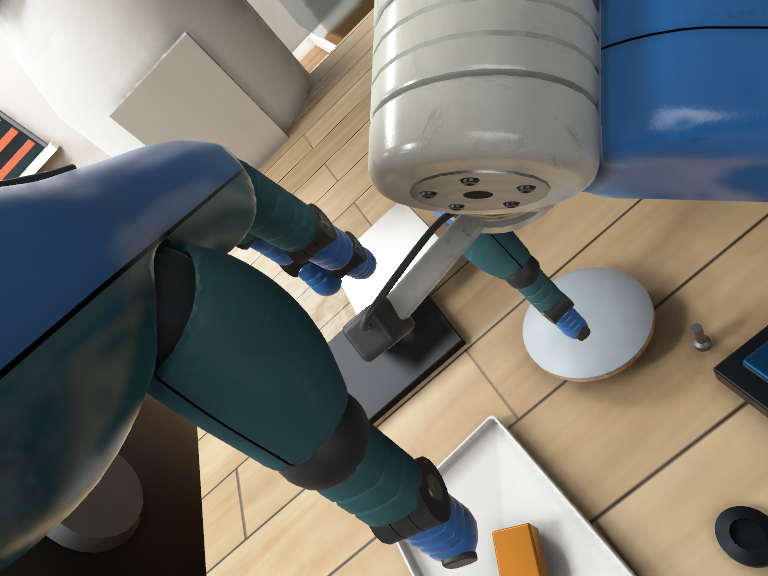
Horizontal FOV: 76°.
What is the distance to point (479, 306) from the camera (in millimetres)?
537

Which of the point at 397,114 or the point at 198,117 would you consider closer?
the point at 397,114

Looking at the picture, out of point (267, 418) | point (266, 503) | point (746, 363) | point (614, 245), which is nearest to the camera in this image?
point (267, 418)

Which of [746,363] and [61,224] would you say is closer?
[61,224]

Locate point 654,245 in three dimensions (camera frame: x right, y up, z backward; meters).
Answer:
(0.250, 0.039, -0.451)

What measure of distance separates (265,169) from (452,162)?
1111mm

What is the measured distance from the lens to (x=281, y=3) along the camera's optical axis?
12.383 ft

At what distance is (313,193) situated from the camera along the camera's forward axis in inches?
36.98

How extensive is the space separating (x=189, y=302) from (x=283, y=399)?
0.024m

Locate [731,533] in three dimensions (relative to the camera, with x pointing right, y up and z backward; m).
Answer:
(0.218, -0.154, -0.307)

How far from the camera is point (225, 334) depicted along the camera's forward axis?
8.2 cm

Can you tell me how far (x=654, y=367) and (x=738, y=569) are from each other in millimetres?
143

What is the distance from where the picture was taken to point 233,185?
0.376 feet

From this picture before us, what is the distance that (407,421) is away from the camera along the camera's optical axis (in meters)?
0.512

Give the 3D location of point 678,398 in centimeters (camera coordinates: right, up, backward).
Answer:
(22.3, -8.4, -37.1)

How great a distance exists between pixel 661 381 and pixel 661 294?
0.264 feet

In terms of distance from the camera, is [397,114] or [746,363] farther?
[746,363]

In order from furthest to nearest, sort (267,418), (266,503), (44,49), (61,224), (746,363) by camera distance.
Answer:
(44,49)
(266,503)
(746,363)
(267,418)
(61,224)

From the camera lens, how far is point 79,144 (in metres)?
4.046

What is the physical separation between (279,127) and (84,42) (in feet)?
1.360

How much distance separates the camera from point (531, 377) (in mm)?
453

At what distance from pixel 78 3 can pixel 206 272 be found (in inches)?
47.02

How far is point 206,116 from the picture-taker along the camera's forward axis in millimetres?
1092
